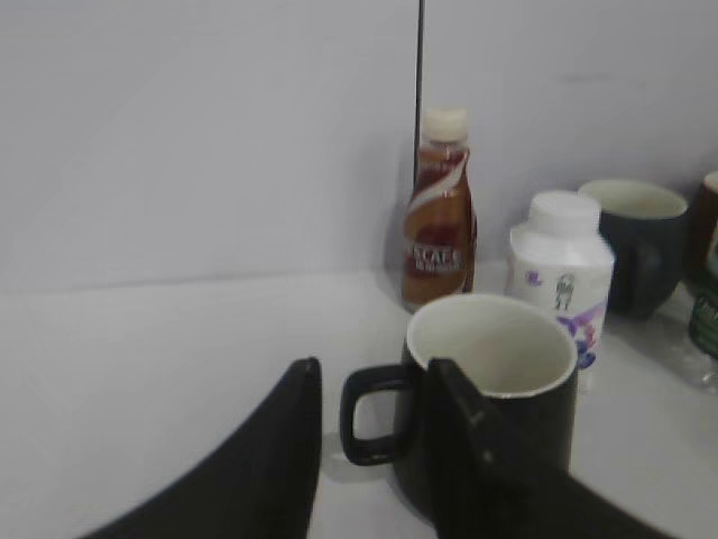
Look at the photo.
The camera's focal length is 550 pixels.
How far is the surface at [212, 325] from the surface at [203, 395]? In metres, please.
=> 0.084 m.
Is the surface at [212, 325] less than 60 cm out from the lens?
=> Yes.
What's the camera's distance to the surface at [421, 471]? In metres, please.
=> 0.268 m.
